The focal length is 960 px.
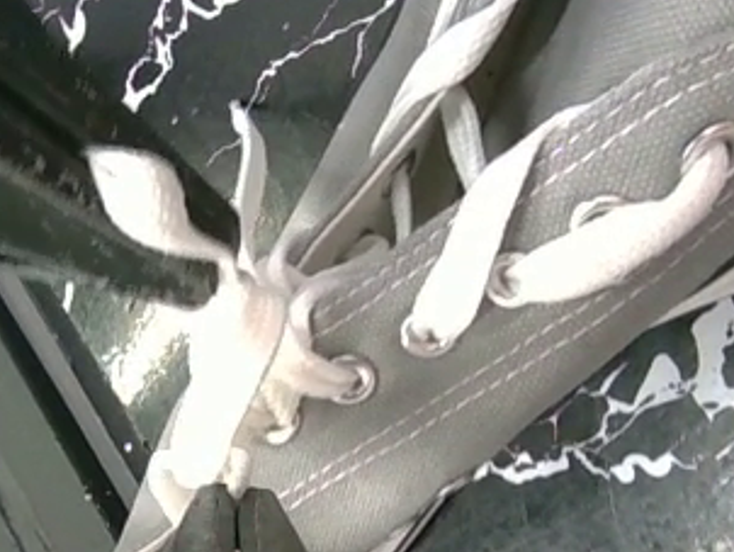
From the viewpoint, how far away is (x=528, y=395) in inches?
6.18

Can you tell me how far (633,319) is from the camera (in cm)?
15.0

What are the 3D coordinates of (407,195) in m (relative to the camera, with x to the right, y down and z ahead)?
(0.006, -0.013, 0.165)

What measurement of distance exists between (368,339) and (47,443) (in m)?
0.23

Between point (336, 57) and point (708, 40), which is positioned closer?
point (708, 40)

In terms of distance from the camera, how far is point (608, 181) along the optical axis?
136 millimetres

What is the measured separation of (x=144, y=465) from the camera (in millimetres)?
318

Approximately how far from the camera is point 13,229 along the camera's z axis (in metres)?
0.14

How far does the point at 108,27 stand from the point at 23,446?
165 mm

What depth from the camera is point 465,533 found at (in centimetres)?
22.9

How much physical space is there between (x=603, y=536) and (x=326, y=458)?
0.07 m

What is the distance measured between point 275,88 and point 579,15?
110 millimetres

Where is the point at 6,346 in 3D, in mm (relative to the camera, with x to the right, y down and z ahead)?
(-139, 27, 352)

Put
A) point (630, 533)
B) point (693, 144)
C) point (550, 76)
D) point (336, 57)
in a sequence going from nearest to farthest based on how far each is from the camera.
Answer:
point (693, 144)
point (550, 76)
point (630, 533)
point (336, 57)

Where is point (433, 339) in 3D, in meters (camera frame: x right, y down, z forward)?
(0.010, 0.010, 0.154)

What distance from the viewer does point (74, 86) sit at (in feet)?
0.41

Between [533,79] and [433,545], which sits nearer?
[533,79]

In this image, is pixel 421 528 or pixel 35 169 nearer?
pixel 35 169

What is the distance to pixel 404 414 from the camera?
0.16 m

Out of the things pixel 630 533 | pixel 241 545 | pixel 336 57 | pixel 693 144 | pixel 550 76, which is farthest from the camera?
pixel 336 57

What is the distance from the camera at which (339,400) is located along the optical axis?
0.522 feet

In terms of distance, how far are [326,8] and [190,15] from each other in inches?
1.93

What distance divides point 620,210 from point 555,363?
2.8cm
